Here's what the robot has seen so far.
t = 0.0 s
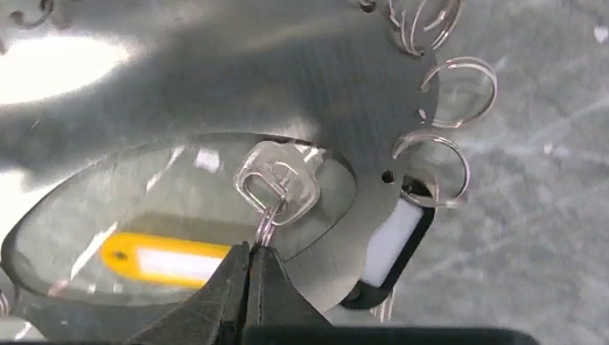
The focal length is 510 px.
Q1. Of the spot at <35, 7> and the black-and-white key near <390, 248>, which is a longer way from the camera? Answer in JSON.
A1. {"answer": "black-and-white key near <390, 248>"}

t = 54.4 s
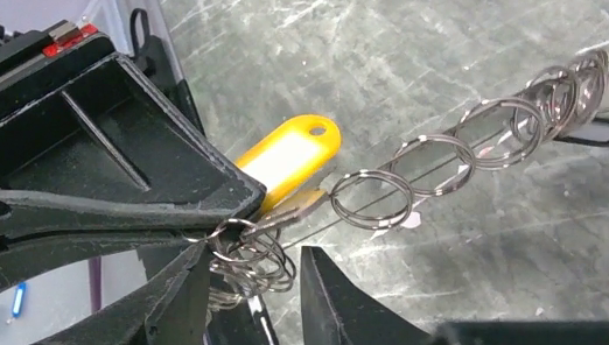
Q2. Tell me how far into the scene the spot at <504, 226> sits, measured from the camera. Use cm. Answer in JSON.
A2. {"answer_cm": 26.7}

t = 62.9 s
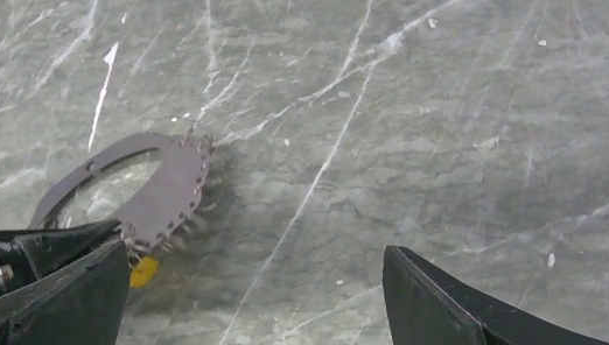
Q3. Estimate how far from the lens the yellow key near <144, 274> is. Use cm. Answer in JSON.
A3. {"answer_cm": 34.4}

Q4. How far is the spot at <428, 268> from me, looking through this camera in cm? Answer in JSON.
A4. {"answer_cm": 11.6}

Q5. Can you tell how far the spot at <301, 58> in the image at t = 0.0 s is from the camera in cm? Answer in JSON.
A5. {"answer_cm": 14.8}

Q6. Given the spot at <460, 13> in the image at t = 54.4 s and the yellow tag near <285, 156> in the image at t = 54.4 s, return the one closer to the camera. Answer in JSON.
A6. {"answer": "yellow tag near <285, 156> in the image at t = 54.4 s"}

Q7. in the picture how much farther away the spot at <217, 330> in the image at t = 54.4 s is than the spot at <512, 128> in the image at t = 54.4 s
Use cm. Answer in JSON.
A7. {"answer_cm": 12.4}

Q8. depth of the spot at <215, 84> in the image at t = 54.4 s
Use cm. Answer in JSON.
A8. {"answer_cm": 46.1}

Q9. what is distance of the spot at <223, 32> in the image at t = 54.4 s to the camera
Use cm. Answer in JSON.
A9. {"answer_cm": 47.1}

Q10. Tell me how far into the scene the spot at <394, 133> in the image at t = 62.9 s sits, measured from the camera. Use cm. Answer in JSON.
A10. {"answer_cm": 36.0}

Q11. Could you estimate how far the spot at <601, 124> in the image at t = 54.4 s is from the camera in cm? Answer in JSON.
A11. {"answer_cm": 24.8}

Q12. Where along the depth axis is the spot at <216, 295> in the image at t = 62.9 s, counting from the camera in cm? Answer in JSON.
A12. {"answer_cm": 33.8}

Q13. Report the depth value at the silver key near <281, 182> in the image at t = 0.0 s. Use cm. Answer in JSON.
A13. {"answer_cm": 15.9}

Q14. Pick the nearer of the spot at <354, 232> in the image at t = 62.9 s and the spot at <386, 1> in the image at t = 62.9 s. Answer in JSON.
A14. {"answer": "spot at <354, 232> in the image at t = 62.9 s"}

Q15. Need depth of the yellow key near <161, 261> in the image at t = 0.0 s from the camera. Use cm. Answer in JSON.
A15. {"answer_cm": 16.0}

